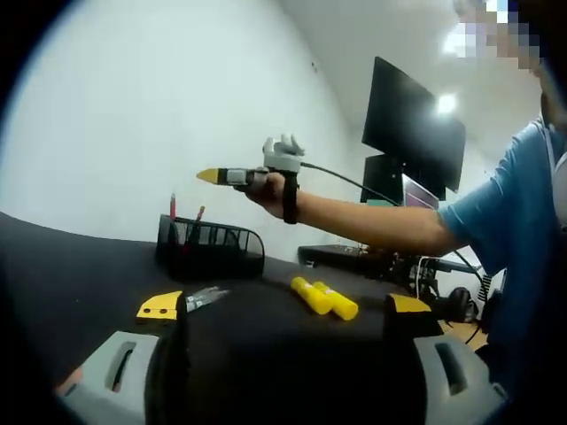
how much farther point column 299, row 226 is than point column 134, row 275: 1075 mm
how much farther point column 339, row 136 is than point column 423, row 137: 1309 mm
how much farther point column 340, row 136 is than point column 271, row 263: 1297 mm
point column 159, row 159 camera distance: 459 mm
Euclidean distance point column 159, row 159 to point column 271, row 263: 481 mm
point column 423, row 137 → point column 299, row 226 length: 952 mm
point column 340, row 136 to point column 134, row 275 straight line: 2074 mm
